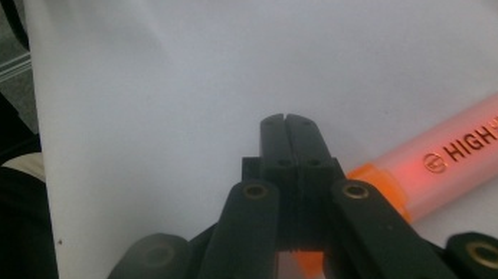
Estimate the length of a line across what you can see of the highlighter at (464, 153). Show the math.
True size ≈ 2.4 cm
Edges: (447, 121), (481, 183)
Size in pixels = sqrt((481 - 447)^2 + (183 - 121)^2) = 71 px
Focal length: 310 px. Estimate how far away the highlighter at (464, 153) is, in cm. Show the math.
Distance = focal length * true size / size in pixels = 310 * 2.4 / 71 = 10.5 cm
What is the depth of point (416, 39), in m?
0.154
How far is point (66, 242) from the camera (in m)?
0.121
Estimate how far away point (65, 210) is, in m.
0.127
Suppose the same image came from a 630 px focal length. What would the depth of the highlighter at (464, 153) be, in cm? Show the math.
Distance = focal length * true size / size in pixels = 630 * 2.4 / 71 = 21.3 cm
